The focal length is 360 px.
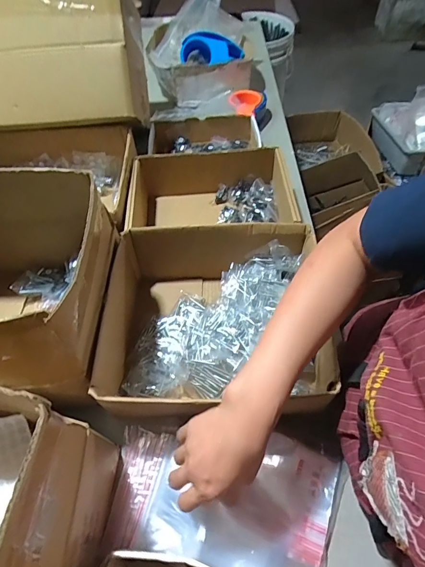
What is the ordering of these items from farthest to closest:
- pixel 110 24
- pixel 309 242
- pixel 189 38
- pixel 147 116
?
pixel 189 38, pixel 147 116, pixel 110 24, pixel 309 242

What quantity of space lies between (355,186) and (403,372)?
1.064 m

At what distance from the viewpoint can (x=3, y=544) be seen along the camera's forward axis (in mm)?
256

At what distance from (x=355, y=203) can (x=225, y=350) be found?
731 mm

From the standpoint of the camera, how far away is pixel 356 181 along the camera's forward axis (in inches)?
48.74

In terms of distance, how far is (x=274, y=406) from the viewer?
0.342m

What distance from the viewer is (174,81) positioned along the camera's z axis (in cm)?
93.3

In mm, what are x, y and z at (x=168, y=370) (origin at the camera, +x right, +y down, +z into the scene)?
(-65, 129, 535)

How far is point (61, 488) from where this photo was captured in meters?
0.344

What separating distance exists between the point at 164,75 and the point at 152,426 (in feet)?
2.840

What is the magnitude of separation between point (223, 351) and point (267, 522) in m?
0.214

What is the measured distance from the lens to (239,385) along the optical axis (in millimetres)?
355

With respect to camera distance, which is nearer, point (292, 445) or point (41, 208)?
point (292, 445)

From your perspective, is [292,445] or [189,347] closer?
[292,445]

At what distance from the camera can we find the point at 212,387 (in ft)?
1.657

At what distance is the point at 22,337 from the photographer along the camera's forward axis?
0.379 meters

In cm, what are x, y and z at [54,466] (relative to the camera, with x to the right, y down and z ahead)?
(-14.7, 17.0, 33.7)

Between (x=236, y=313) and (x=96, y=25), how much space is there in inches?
22.56

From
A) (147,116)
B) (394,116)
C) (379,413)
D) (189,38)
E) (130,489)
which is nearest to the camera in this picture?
(379,413)

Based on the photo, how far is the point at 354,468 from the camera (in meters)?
0.422

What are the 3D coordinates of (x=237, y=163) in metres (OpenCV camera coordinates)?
(0.050, -0.242, 0.732)

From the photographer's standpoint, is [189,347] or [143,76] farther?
[143,76]

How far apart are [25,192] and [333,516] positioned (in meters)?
0.649
